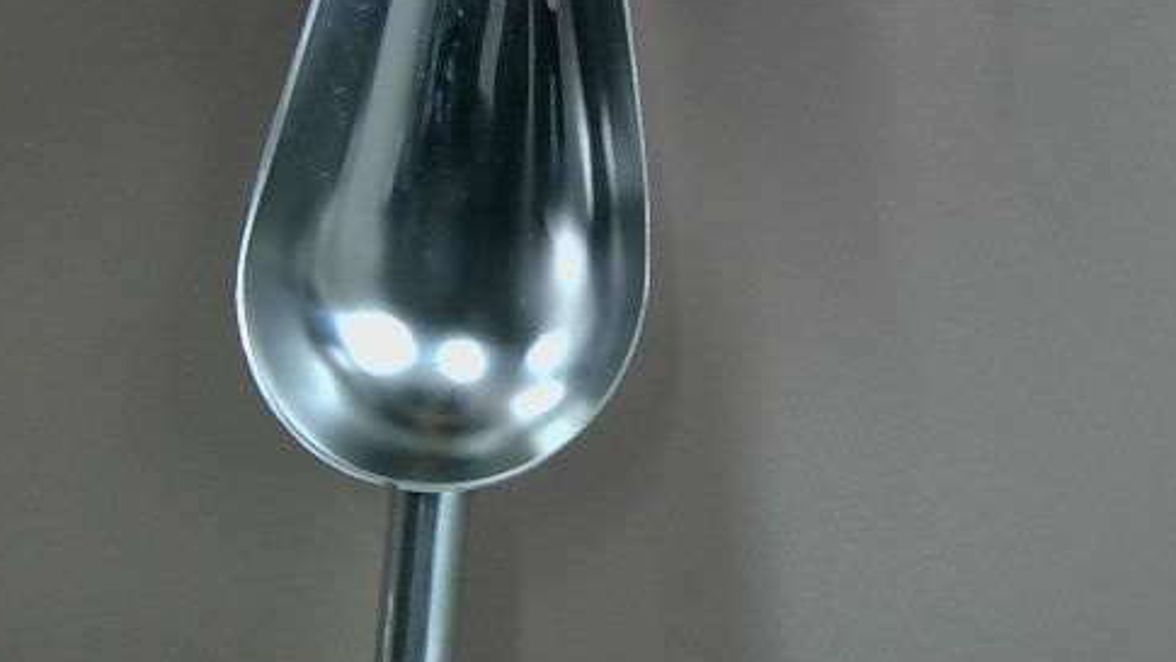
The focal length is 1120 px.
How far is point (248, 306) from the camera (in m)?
0.26
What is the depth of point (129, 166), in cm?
30.6
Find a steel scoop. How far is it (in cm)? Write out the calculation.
Pixel: (447, 243)
Endpoints: (241, 322), (638, 322)
Size in pixels = 638 - 241 = 397 px
Physical size ≈ 9.3 cm
Distance = focal length * physical size / size in pixels = 1120 * 9.3 / 397 = 26.2 cm
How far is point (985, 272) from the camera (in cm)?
28.6
